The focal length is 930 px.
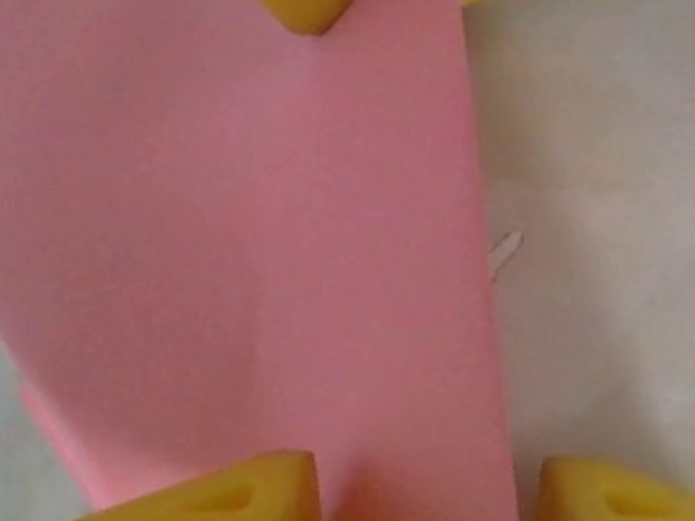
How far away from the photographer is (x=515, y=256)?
107 millimetres

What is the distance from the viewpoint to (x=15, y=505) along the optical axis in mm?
114

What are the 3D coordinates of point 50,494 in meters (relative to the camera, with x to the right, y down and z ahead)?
(-0.034, 0.027, 0.114)

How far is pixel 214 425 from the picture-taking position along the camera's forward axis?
0.11m

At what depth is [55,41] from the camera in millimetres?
133

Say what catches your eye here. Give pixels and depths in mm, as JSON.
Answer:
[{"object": "sheet", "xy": [158, 134], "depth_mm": 123}]

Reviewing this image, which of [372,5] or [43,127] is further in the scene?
[43,127]

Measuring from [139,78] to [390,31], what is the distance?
48 mm

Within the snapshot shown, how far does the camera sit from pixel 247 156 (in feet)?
0.39

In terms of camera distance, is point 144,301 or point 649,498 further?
point 144,301

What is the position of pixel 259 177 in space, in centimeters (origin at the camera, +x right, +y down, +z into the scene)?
(-1.1, -1.1, 11.6)

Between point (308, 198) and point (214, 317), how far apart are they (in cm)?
1.9

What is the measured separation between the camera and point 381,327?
0.10 meters

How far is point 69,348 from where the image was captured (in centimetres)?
11.9

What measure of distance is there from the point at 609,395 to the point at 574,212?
2.1 centimetres

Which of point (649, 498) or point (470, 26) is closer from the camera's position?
point (649, 498)

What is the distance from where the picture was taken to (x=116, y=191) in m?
0.12

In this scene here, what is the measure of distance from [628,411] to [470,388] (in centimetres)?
1.8
